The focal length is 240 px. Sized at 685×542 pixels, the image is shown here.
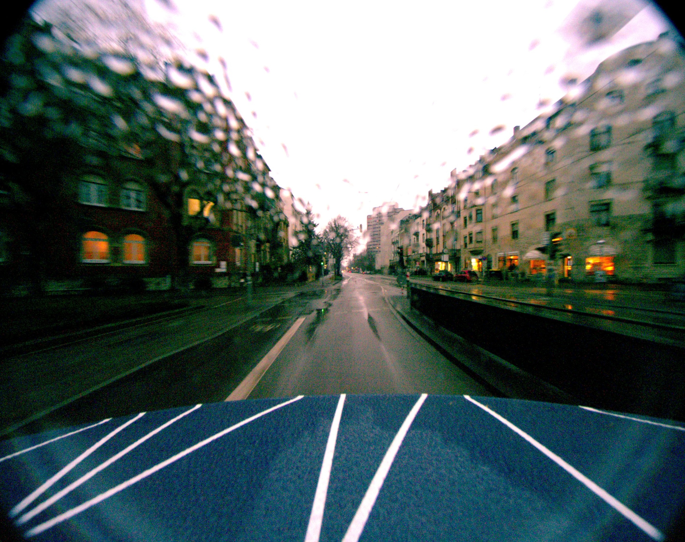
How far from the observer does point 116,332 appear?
624 cm

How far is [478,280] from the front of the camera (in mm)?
30469

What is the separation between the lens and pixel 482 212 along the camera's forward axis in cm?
3642

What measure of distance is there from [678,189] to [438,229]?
115 ft

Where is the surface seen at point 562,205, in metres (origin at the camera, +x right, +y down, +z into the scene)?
(21.55, -6.69, 23.75)

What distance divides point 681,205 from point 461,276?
17.9 meters

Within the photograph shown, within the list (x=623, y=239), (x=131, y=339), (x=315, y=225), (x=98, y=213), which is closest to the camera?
(x=131, y=339)

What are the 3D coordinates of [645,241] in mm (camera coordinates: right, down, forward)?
(25247, -2662, 20124)

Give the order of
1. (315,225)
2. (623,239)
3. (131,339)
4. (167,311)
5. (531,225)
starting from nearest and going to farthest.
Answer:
(131,339), (167,311), (623,239), (531,225), (315,225)

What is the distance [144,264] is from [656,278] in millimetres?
41287

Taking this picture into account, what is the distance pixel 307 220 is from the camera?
129 feet

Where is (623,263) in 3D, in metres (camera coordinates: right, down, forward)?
(24.23, -0.89, 20.84)

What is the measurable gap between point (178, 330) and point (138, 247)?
53.2 feet

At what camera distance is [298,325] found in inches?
308

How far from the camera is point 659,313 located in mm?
7707

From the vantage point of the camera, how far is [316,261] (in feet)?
130

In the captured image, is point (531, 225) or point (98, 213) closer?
point (98, 213)

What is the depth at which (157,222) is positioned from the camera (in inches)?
741

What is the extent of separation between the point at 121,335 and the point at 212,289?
581 inches

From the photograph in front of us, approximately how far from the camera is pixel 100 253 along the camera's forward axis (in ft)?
56.1

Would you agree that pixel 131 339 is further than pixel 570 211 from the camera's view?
No

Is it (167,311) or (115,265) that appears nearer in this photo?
(167,311)

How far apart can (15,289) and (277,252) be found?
19.6 m
